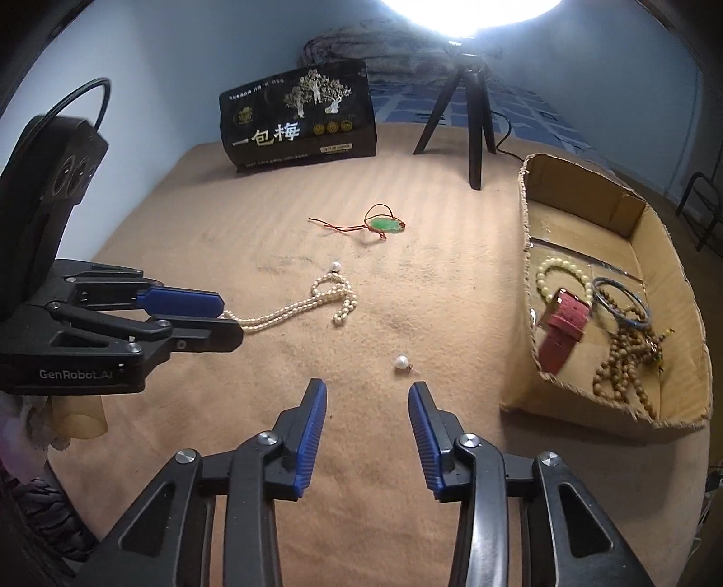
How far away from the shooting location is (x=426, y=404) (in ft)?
0.327

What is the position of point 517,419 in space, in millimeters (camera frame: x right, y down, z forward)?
(98, 67, 149)

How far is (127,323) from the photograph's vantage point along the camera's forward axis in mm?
86

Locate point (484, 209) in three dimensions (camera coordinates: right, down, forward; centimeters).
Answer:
(13.1, -11.3, 26.7)

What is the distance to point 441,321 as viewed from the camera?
0.642 ft

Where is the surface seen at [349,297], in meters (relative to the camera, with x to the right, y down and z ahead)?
(-0.010, -0.013, 0.216)

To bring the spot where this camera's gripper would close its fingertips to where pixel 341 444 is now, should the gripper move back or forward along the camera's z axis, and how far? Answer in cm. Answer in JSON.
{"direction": "forward", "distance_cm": 2.8}

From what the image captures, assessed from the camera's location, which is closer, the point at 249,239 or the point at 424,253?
the point at 424,253

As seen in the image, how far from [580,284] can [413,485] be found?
0.215 m

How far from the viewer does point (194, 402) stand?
181 millimetres

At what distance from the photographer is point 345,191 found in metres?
0.311

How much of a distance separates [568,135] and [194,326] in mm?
858

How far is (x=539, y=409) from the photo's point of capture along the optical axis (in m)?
0.124

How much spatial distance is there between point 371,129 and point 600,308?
1.173 feet

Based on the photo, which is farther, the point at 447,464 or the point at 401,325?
the point at 401,325

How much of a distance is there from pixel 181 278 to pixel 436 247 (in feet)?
0.892

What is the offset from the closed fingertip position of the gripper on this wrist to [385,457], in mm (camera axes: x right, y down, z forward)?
(12, 49, 20)

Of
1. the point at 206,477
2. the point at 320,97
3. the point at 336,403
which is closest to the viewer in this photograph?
the point at 206,477

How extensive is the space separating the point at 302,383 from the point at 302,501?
80 mm

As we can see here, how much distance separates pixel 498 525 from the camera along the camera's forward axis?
43 mm

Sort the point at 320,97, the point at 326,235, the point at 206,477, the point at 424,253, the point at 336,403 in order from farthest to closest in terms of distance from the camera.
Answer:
the point at 320,97
the point at 326,235
the point at 424,253
the point at 336,403
the point at 206,477

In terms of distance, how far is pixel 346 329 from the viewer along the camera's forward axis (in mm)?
202

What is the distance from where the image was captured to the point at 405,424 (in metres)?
0.159

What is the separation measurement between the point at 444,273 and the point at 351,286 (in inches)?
3.02

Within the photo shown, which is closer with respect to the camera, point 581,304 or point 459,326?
point 581,304

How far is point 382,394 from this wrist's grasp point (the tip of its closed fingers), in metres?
0.047

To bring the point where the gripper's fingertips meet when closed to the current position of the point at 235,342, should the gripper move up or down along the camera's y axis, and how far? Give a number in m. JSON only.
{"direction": "up", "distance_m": 0.020}
